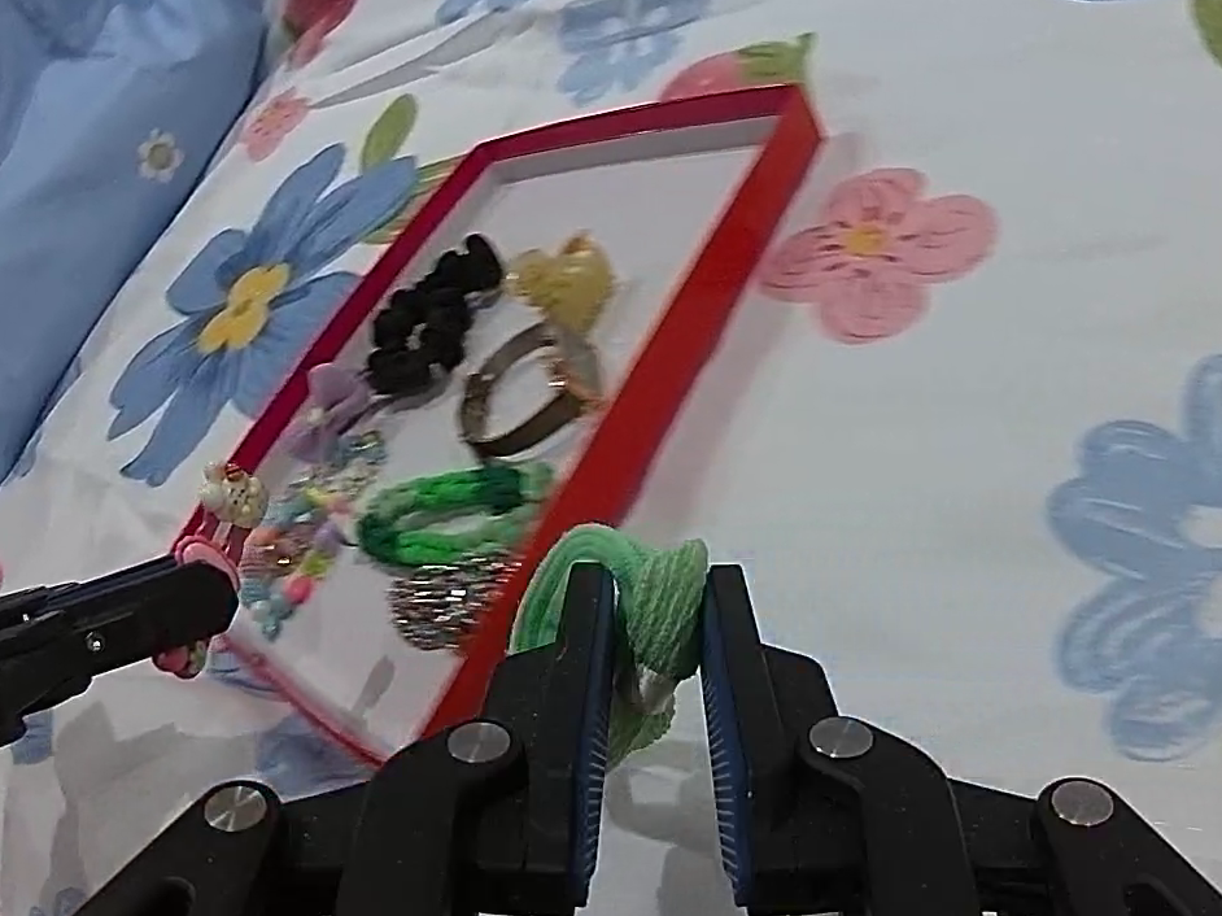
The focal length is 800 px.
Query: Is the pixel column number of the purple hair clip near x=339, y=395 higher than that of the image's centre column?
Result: no
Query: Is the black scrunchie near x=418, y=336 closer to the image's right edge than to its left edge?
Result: no
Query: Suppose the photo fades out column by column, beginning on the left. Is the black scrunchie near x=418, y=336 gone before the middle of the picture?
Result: yes
